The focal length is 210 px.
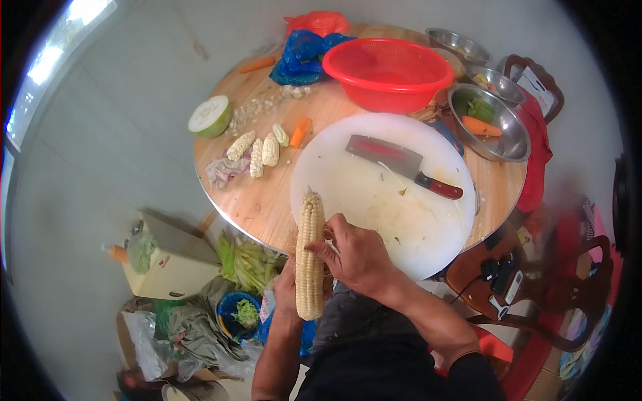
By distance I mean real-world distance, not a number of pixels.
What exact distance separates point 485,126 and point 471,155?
0.125 metres

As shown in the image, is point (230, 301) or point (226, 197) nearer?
point (226, 197)

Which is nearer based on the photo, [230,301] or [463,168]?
[463,168]

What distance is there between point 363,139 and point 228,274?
0.921 meters

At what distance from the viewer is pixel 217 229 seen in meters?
1.097

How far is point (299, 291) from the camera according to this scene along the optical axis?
1.002 ft

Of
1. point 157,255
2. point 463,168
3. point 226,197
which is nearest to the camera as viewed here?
point 463,168

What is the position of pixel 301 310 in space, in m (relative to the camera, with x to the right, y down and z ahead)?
(-0.020, 0.173, 0.305)

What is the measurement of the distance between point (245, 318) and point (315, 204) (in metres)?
0.890

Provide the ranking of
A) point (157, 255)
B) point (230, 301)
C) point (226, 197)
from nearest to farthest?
1. point (226, 197)
2. point (157, 255)
3. point (230, 301)

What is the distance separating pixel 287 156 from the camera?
1.708ft

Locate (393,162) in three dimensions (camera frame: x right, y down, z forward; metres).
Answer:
(0.176, -0.094, 0.428)

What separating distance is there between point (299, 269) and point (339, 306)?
0.702ft

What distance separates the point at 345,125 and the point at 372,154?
0.387 ft

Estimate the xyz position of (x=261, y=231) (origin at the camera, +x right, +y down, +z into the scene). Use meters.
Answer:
(-0.121, 0.061, 0.462)

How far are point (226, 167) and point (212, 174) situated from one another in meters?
0.045

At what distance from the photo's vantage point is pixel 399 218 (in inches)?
15.05

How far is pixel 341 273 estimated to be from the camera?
0.270 m

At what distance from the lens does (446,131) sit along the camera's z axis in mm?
461

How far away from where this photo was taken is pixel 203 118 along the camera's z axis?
53.1 centimetres

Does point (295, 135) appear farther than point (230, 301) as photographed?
No

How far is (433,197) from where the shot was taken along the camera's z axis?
37.5cm

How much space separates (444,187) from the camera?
0.367 meters
